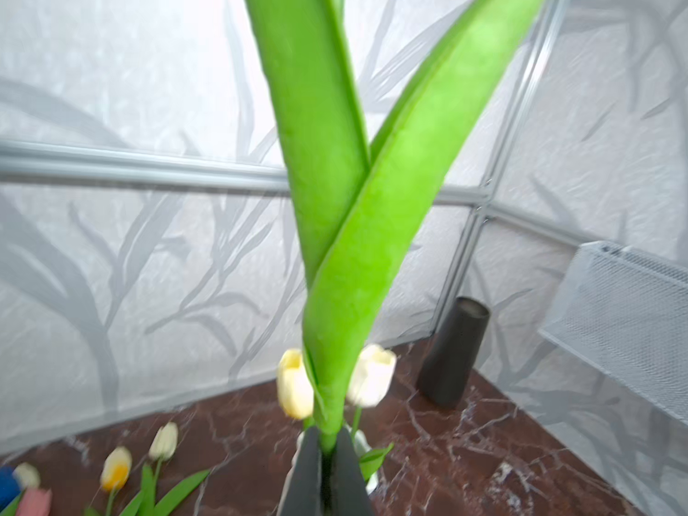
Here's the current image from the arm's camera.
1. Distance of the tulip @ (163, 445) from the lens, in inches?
It's 17.9 inches away.
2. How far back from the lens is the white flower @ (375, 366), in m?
Depth: 0.225 meters.
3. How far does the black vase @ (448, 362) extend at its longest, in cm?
Roughly 22.0 centimeters at its longest.
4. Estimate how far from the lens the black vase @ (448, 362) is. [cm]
That's 62.5 centimeters.
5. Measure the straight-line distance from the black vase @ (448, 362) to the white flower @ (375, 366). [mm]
I'd say 465 millimeters.
